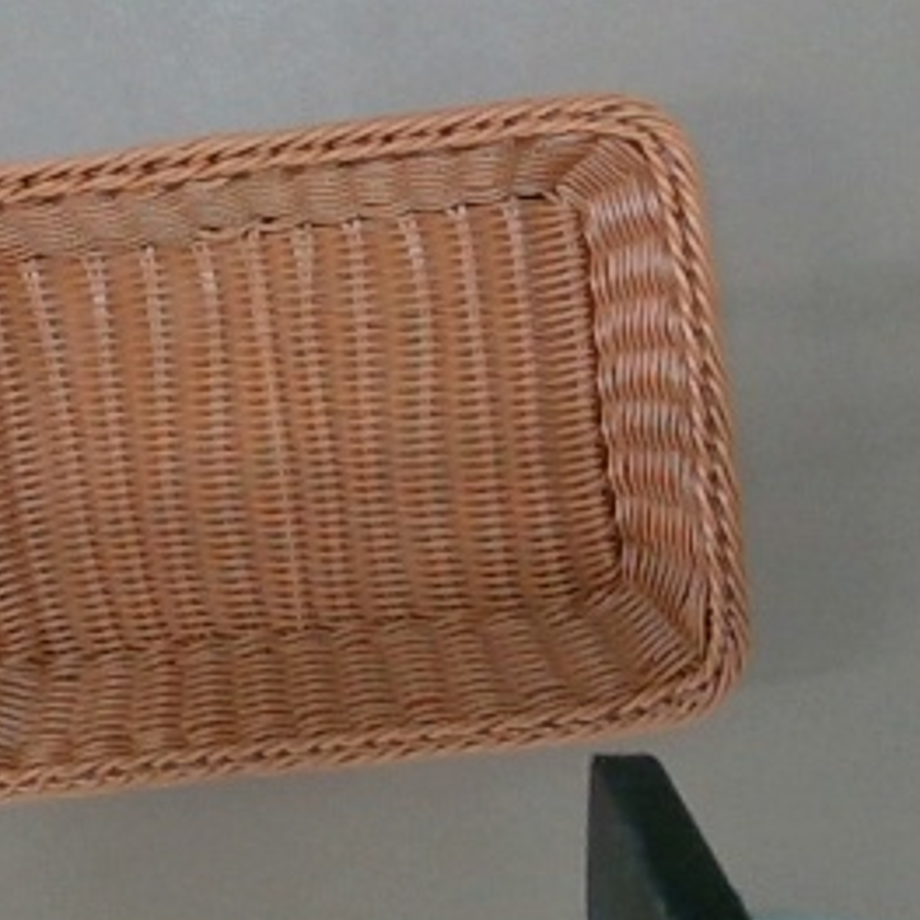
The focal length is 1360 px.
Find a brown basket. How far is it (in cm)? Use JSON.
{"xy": [292, 449], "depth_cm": 57.2}
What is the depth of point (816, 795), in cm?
58.0
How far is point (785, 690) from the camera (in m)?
0.578
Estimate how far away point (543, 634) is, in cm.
55.5
